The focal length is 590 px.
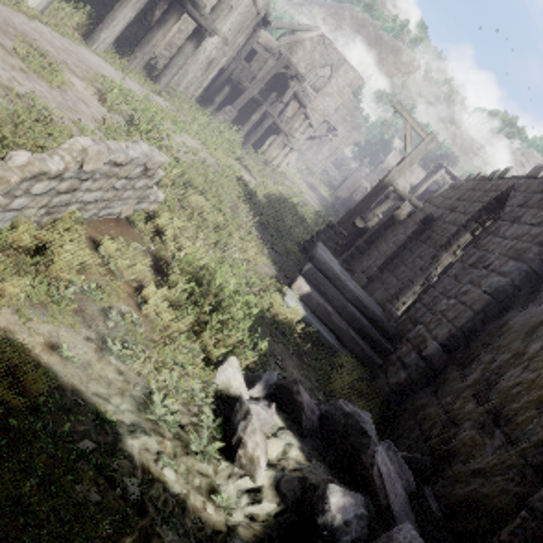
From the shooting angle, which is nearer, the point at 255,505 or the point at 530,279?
the point at 255,505

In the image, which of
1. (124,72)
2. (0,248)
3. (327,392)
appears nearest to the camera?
(0,248)

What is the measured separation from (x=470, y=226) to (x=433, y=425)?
776 cm

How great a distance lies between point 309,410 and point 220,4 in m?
16.2

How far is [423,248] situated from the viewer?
52.0ft

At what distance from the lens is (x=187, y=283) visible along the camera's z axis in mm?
6850

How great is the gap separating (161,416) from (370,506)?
1920 millimetres

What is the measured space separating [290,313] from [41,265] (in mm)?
4933

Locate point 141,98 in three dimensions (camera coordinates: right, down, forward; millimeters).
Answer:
(-2741, -3804, 13558)

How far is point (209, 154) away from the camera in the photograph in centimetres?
1521

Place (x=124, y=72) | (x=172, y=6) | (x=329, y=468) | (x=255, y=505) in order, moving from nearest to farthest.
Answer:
(x=255, y=505) < (x=329, y=468) < (x=124, y=72) < (x=172, y=6)

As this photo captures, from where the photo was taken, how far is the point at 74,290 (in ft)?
17.6

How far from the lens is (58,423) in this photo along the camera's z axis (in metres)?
4.02

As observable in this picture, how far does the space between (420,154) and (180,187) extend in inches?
302

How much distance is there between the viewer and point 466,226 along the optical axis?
1415 centimetres

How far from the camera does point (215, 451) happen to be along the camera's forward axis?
16.5 feet

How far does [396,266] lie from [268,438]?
11.9 metres

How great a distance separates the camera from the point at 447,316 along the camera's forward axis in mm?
9330

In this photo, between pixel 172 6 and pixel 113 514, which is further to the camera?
pixel 172 6

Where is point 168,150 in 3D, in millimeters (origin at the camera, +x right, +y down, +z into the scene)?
(-1644, -2050, 10352)

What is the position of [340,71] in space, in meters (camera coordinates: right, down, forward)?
(6.65, -18.64, 54.18)

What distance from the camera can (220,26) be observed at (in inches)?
1015
